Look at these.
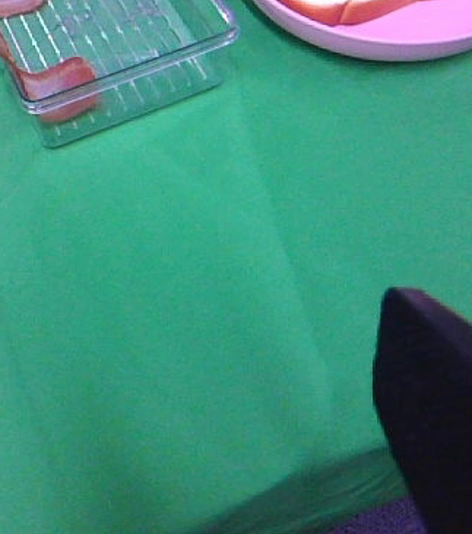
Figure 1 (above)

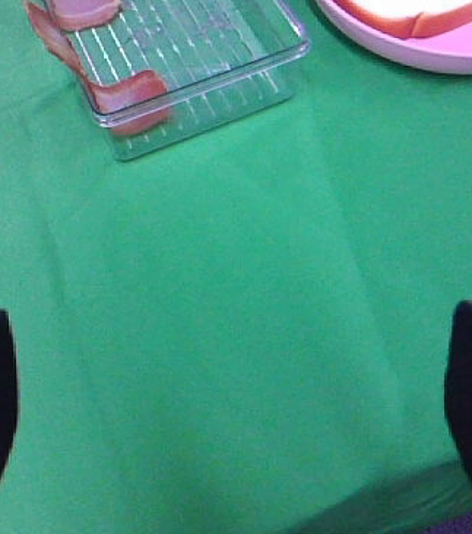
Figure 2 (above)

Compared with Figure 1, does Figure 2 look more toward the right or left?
left

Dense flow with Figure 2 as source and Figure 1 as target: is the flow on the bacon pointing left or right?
left

